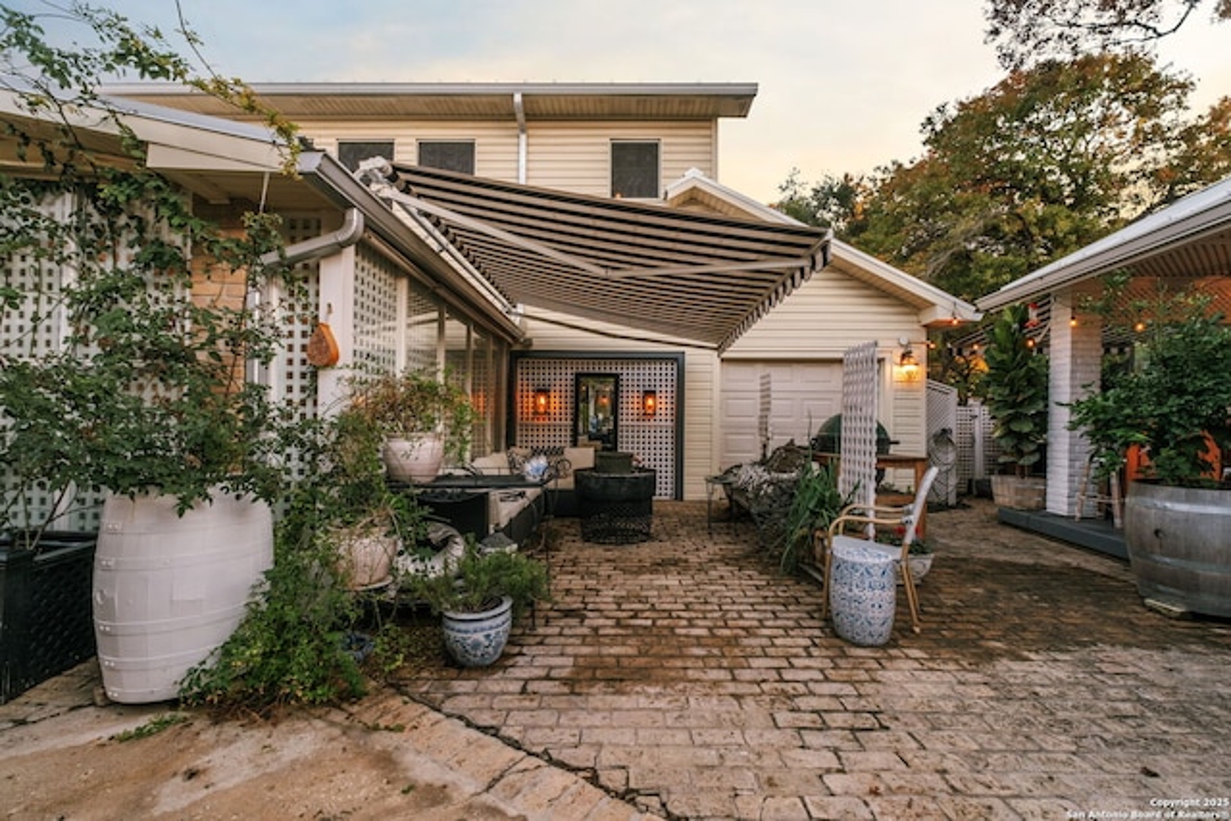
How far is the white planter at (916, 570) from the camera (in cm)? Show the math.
Edges: (900, 585), (934, 555)
Actual size ~ 35.9 cm
Apparent size = sqrt((934 - 900)**2 + (585 - 555)**2) = 45 px
Focal length ~ 540 px
Distance = focal length * actual size / apparent size = 540 * 35.9 / 45 = 430.8 cm
